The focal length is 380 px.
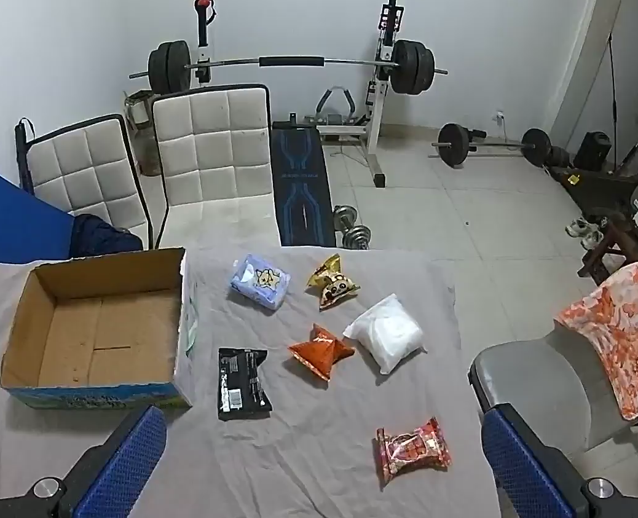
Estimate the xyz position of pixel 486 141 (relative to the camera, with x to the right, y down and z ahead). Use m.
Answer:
(1.221, -0.894, 2.511)

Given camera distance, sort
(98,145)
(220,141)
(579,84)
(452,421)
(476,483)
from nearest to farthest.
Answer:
(476,483) < (452,421) < (98,145) < (220,141) < (579,84)

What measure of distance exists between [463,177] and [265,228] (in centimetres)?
155.7

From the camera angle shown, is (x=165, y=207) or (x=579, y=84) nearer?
(x=165, y=207)

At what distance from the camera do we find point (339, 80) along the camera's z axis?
2087 millimetres

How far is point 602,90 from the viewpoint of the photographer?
2.110 meters

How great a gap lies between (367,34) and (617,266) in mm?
1994

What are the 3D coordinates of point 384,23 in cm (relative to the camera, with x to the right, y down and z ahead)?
(32.8, -122.9, 166.6)

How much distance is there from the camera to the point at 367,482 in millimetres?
465

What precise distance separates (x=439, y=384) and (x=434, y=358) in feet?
0.164

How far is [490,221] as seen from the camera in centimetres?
197.4

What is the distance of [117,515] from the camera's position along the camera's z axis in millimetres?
75

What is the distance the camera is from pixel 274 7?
5.598ft

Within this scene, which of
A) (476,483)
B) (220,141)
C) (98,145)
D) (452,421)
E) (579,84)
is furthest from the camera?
(579,84)

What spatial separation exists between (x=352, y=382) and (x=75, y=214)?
1.092 metres

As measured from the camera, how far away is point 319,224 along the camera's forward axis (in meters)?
1.676

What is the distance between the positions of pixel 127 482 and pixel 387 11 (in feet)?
6.775

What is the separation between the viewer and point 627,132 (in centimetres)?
235.9

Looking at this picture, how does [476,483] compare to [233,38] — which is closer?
[476,483]

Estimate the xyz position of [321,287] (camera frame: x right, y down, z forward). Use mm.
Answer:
(5, 51, 680)

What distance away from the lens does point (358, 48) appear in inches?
77.02

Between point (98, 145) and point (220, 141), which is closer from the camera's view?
point (98, 145)

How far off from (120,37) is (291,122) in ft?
3.738
